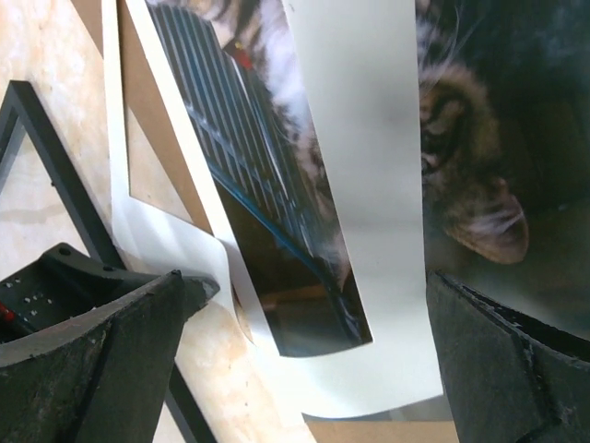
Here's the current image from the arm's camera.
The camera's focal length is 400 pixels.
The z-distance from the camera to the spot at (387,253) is 0.192 m.
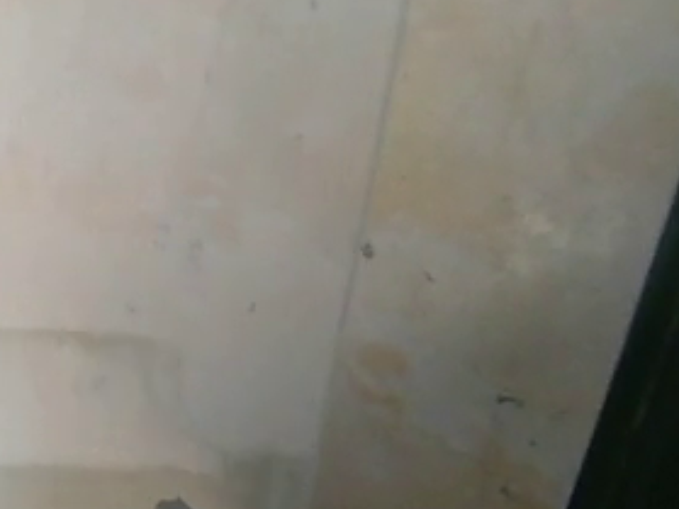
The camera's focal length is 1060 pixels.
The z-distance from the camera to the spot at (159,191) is 0.138 m.
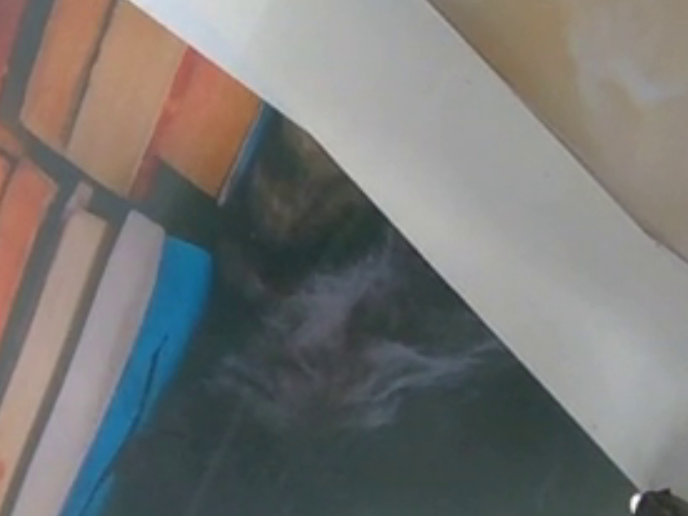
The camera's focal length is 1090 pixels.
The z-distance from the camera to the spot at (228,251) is 0.168 m.
